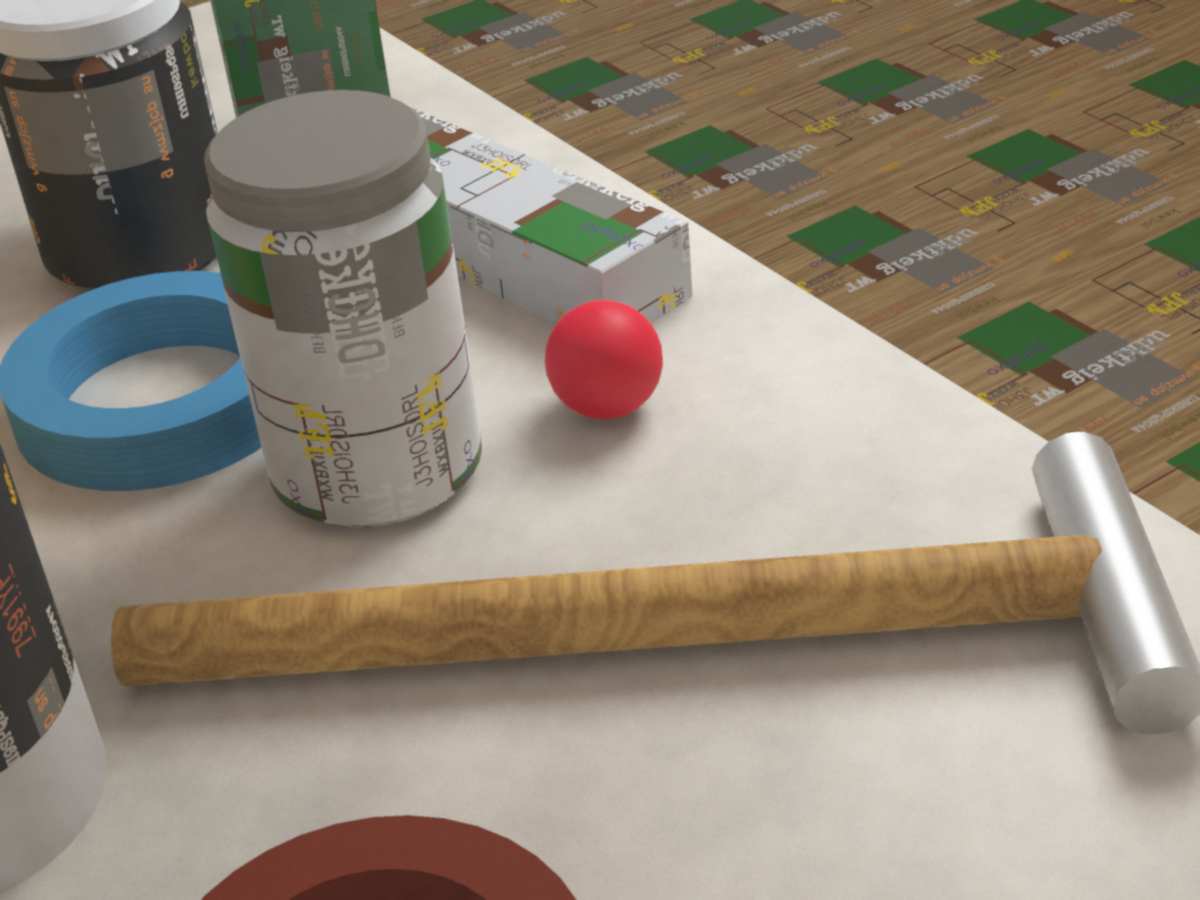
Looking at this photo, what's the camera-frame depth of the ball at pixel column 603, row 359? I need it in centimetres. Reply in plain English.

The camera sees the ball at pixel column 603, row 359 at a depth of 64 cm.

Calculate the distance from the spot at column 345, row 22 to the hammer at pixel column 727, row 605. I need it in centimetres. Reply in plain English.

A string stretched from the spot at column 345, row 22 to the hammer at pixel column 727, row 605 would measure 39 cm.

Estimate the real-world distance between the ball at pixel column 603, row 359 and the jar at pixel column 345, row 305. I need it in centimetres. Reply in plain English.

From the ball at pixel column 603, row 359 to the jar at pixel column 345, row 305 it is 11 cm.

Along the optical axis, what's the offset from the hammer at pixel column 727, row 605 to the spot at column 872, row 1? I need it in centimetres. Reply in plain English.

How much farther the spot at column 872, row 1 is than the hammer at pixel column 727, row 605 from the camera: 199 cm.

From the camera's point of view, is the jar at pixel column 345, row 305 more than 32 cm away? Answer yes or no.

Yes

